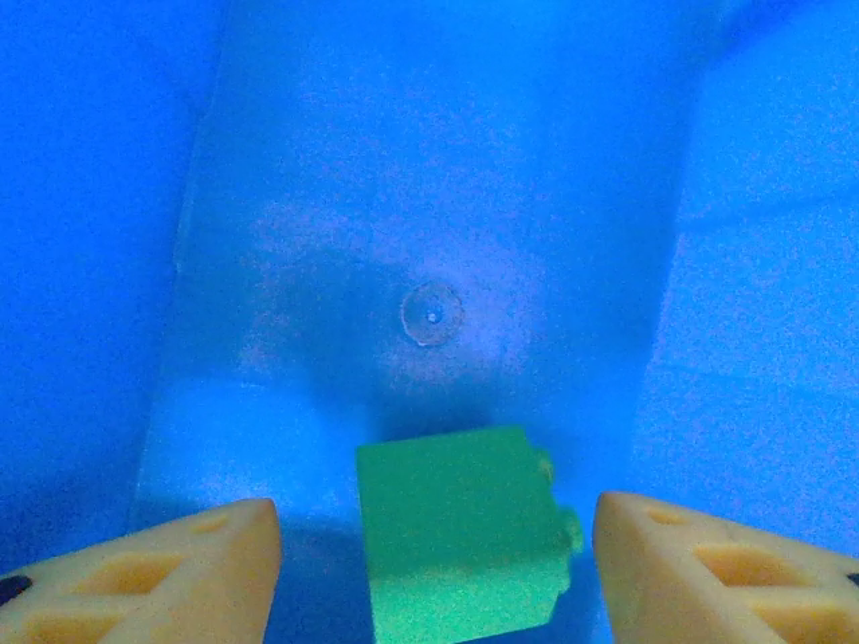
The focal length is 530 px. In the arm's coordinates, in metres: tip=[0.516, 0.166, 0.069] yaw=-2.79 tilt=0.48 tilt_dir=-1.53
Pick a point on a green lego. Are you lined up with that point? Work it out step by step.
Green lego: pixel (463, 570)
Where the gripper would land: (432, 509)
Offset right in the image ≈ 0.005 m
Offset up in the image ≈ -0.009 m
Image right, in the arm's axes = (cos(yaw), sin(yaw)) = (cos(-2.79), sin(-2.79)) = (-0.939, -0.344)
Image up, in the arm's axes = (-sin(yaw), cos(yaw)) = (0.344, -0.939)
Move = offset right × image right + offset up × image up = 0.005 × (-0.939, -0.344) + (-0.009) × (0.344, -0.939) = (-0.008, 0.007) m
New position = tip + move = (0.516, 0.166) + (-0.008, 0.007) = (0.508, 0.173) m
Length of the move = √((-0.008)² + 0.007²) = 0.011 m
Lined up (within 0.02 m)? 0.011 < 0.02, so yes
